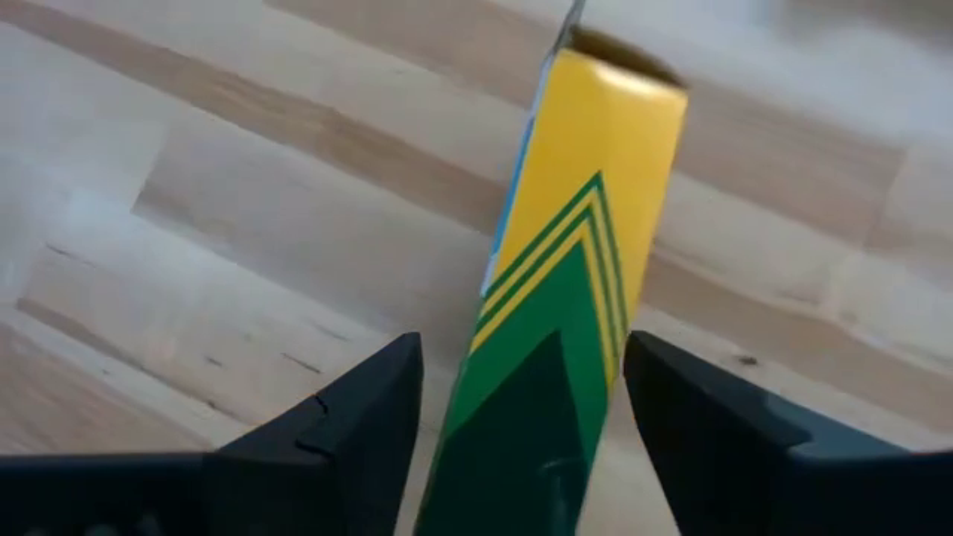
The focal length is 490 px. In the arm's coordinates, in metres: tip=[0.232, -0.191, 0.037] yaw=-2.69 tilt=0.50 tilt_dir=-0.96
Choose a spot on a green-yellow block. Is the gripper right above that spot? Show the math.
Green-yellow block: at (557, 253)
Spot straight below the gripper: (529, 352)
Error right in the image ~ 0.005 m
Error up in the image ~ 0.019 m
Image right, in the arm's axes = (cos(yaw), sin(yaw)) = (cos(-2.69), sin(-2.69)) = (-0.900, -0.436)
Image up, in the arm's axes = (-sin(yaw), cos(yaw)) = (0.436, -0.900)
Move = error right * image right + error up * image up = 0.005 * (-0.900, -0.436) + 0.019 * (0.436, -0.900) = (0.004, -0.019) m
New position = tip + move = (0.232, -0.191) + (0.004, -0.019) = (0.236, -0.210) m
Length of the move = sqrt(0.004**2 + (-0.019)**2) = 0.019 m
Lined up (within 0.02 m)? 0.019 < 0.02, so yes
